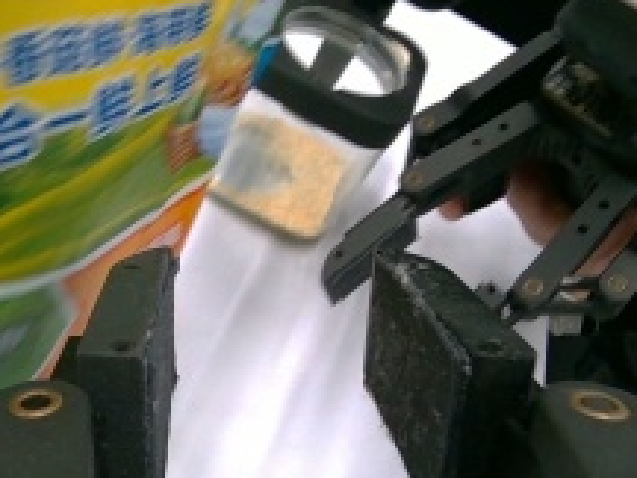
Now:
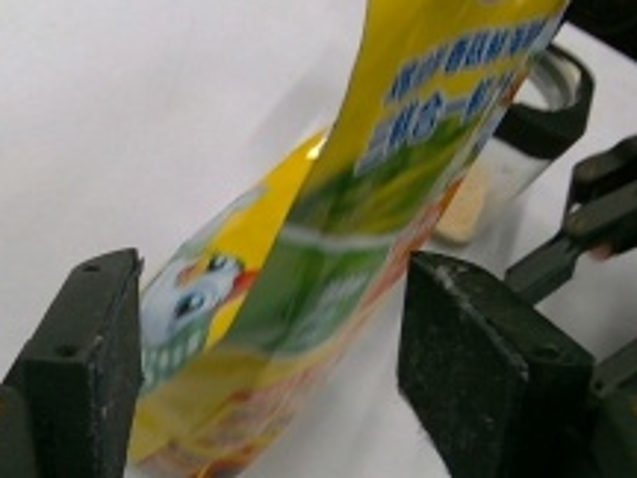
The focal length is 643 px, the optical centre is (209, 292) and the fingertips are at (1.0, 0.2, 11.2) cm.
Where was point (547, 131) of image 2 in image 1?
[369, 118]
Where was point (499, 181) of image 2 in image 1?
[342, 172]
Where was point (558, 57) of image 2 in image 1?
[389, 39]
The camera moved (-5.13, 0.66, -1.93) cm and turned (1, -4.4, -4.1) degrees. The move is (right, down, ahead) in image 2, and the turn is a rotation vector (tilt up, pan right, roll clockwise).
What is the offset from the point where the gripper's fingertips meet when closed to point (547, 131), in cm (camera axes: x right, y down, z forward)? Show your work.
Same point in image 1: (369, 118)
Lens distortion: small
Corrected for the turn = (369, 118) rotated by (-1, 4.4, 4.1) degrees = (434, 140)
Disparity in x = 434 - 547 = -113 px
Pixels from centre = 434 - 209 = 225 px
Depth = (focal length * move right - pixels from centre * move ahead) / disparity = (643 * (-5.13) - 225 * (-1.93)) / (-113) = (-3298.59 - (-434.25)) / (-113) = -2864.34 / (-113) = 25.3 cm
Right of the camera: about 13.4 cm
Down from the camera: about -6.4 cm
Offset = (right, down, depth) - fingertips = (13.4, -6.4, 25.3) - (1.0, 0.2, 11.2) = (12.4, -6.6, 14.1) cm
Between the fingers? no
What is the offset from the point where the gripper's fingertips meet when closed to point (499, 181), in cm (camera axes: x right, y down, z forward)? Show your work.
Same point in image 1: (342, 172)
Lens distortion: small
Corrected for the turn = (342, 172) rotated by (-1, 4.4, 4.1) degrees = (402, 193)
Disparity in x = 402 - 499 = -97 px
Pixels from centre = 402 - 209 = 193 px
Depth = (focal length * move right - pixels from centre * move ahead) / disparity = (643 * (-5.13) - 193 * (-1.93)) / (-97) = (-3298.59 - (-372.49)) / (-97) = -2926.1 / (-97) = 30.2 cm
Right of the camera = (x - centre x) * depth / focal length = (499 - 209) * 30.2 / 643 = 13.6 cm
Down from the camera = (y - centre y) * depth / focal length = (181 - 292) * 30.2 / 643 = -5.2 cm
Offset = (right, down, depth) - fingertips = (13.6, -5.2, 30.2) - (1.0, 0.2, 11.2) = (12.6, -5.4, 19.0) cm
Between the fingers? no
